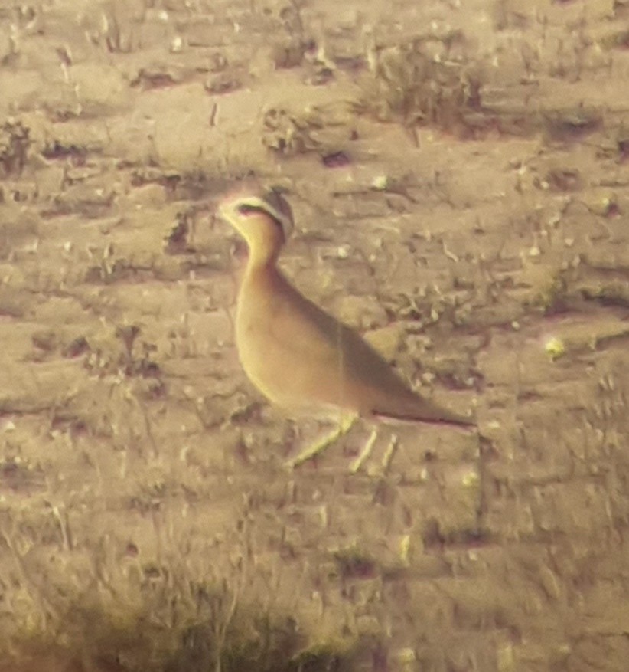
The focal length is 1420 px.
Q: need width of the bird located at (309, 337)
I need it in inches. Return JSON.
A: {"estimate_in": 2.7}
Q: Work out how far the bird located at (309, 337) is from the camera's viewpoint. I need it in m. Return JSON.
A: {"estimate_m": 0.939}
